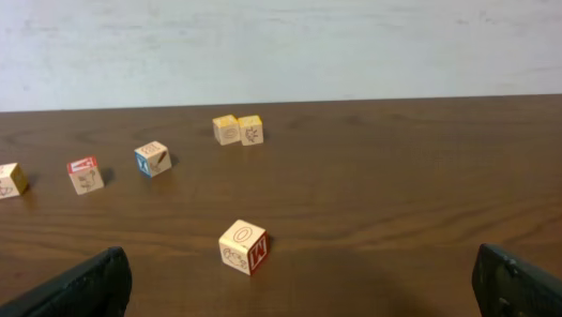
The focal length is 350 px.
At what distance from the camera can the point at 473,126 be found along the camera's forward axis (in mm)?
495

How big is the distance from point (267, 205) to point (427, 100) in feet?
1.211

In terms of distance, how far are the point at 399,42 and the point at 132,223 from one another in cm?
45.4

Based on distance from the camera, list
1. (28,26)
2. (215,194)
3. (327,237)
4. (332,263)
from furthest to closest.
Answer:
(28,26) > (215,194) > (327,237) > (332,263)

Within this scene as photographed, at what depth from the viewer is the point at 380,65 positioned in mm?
555

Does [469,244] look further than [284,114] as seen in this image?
No

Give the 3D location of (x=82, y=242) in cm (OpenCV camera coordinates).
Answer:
(-19.2, 8.1, 34.5)

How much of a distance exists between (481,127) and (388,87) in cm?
15.8

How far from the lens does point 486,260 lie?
0.085m

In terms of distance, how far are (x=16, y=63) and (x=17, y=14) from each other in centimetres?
8.4

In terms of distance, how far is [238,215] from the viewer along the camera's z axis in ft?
1.195

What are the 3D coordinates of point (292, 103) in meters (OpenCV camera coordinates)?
(0.021, -0.095, 0.597)

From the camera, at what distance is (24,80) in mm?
595

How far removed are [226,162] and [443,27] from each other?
387 mm

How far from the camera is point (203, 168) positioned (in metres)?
0.441

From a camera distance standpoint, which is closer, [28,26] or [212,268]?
[212,268]

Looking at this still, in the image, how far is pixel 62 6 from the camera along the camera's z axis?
528mm

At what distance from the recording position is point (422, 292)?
0.904 ft

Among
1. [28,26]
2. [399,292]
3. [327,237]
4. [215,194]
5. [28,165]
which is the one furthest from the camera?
[28,26]

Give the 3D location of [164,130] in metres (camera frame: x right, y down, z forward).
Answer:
(-0.177, -0.044, 0.536)

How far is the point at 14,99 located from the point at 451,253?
0.715m

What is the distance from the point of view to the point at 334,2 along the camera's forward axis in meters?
0.506

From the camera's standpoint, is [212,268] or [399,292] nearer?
[399,292]
